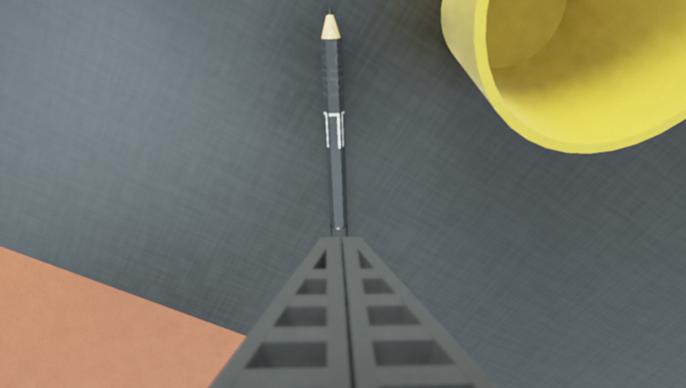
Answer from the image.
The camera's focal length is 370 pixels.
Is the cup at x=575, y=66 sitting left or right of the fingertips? right
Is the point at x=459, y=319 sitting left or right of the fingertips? right
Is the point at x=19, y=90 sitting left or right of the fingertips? left
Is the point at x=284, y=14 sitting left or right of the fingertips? left
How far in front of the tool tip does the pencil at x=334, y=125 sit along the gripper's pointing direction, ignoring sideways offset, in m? about 0.091 metres
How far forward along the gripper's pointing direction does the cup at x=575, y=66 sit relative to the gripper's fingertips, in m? about 0.069 metres
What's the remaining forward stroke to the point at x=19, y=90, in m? about 0.102 metres
